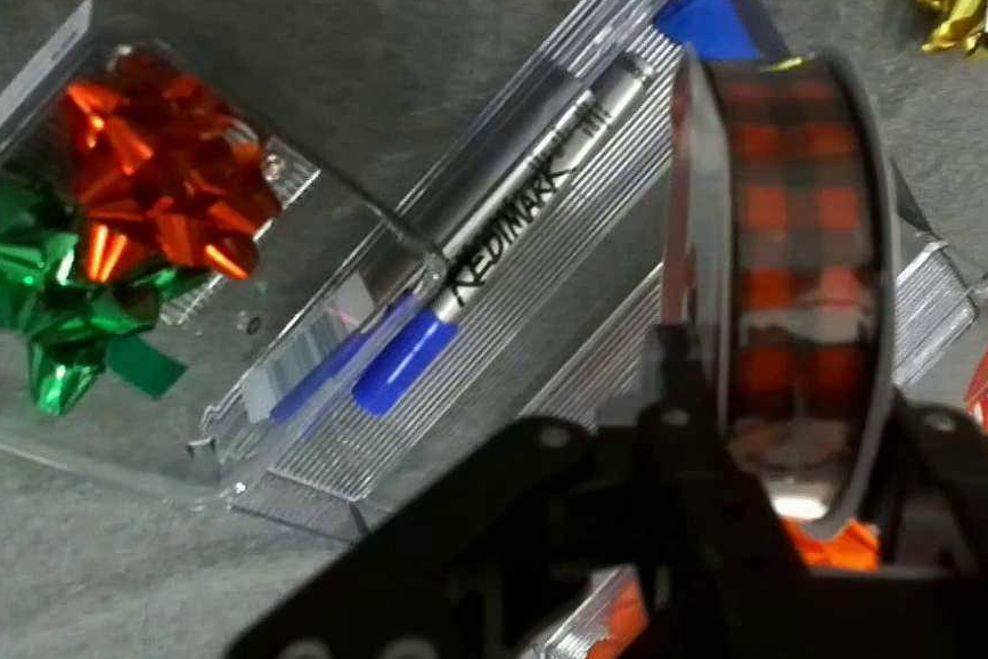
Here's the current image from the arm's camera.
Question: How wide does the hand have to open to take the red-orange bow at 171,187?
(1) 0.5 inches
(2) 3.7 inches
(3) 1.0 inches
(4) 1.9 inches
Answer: (4)

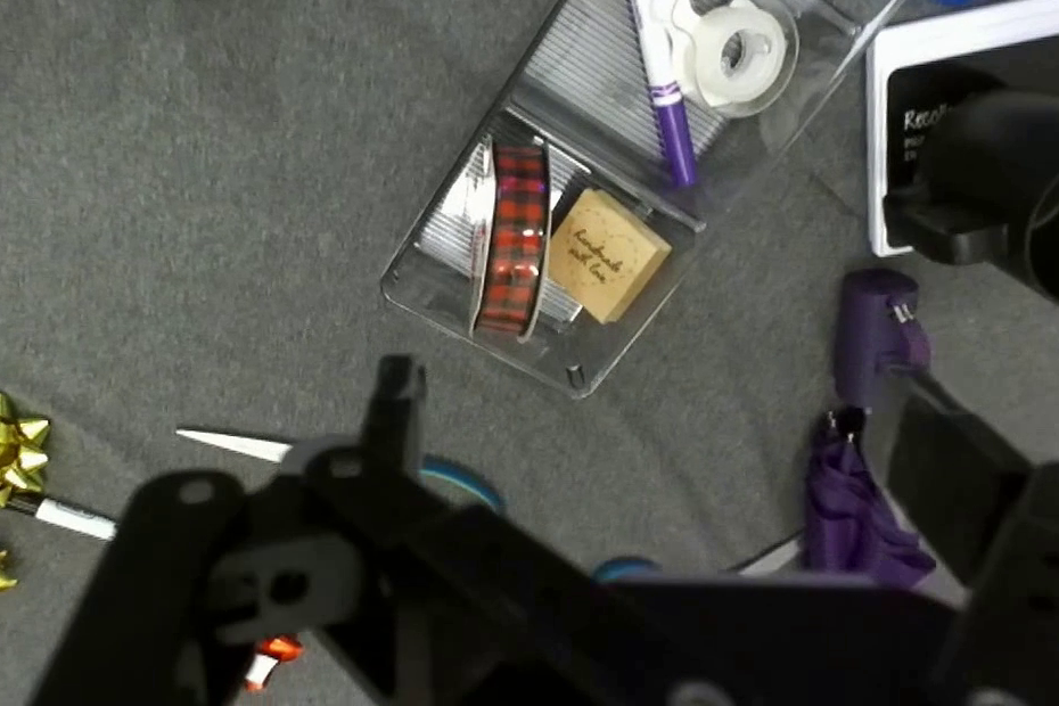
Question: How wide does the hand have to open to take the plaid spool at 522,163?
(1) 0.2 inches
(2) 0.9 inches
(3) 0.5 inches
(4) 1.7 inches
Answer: (2)

